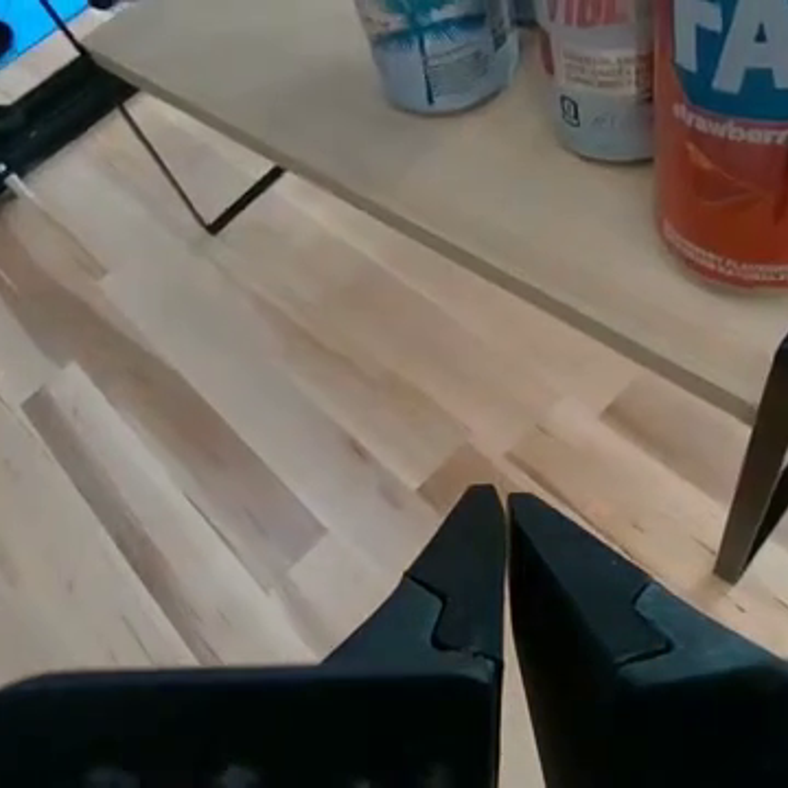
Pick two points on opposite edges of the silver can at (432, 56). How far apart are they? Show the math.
Real size ≈ 5.5 cm
Edges: (373, 56), (517, 56)
Size in pixels = 517 - 373 = 144 px
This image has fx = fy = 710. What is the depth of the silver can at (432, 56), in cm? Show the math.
Distance = focal length · real size / size in pixels = 710 · 5.5 / 144 = 27.1 cm
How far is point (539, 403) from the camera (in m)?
0.376
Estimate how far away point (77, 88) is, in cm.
62.5
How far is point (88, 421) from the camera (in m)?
0.440
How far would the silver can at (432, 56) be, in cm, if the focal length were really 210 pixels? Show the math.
Distance = focal length · real size / size in pixels = 210 · 5.5 / 144 = 8.0 cm
